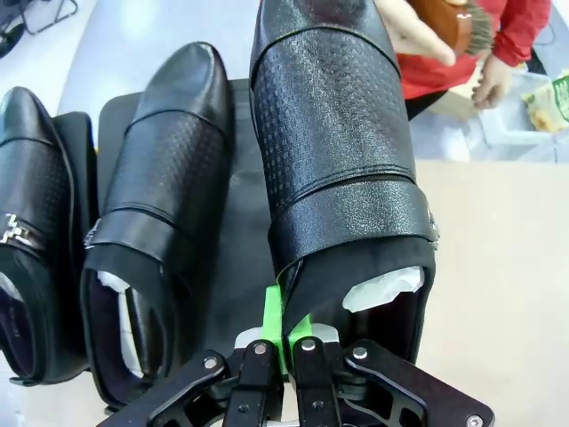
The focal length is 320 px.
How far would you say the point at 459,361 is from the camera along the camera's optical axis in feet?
1.00

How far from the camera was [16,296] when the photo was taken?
212 millimetres

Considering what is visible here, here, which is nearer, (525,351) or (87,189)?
(87,189)

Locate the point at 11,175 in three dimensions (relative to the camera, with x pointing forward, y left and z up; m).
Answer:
(0.194, 0.226, 0.035)

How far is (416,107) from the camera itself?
1.822ft

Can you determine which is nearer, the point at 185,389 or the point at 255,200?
the point at 185,389

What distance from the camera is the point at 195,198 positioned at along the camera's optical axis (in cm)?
19.1

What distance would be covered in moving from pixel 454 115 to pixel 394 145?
4.861ft

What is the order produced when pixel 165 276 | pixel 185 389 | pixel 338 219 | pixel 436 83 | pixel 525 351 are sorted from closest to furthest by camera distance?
pixel 185 389
pixel 338 219
pixel 165 276
pixel 525 351
pixel 436 83

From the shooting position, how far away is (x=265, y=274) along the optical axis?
0.830 ft

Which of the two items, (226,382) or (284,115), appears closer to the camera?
(226,382)

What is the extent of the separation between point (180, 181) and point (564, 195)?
0.48 metres

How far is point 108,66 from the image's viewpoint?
1.48m

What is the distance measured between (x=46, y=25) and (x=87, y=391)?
2.62m

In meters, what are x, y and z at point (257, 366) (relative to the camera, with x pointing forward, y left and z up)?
(0.093, 0.009, -0.046)

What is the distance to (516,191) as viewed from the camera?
34.0 cm

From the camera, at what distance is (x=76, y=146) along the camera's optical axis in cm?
24.6

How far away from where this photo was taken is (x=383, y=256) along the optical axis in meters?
0.10

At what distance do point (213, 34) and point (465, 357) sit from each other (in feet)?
5.69

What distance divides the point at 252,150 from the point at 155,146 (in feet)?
0.26

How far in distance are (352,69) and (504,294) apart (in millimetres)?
341

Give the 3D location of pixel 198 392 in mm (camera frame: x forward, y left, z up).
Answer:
(87, 27, -54)

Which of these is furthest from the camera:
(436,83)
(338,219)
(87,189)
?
(436,83)
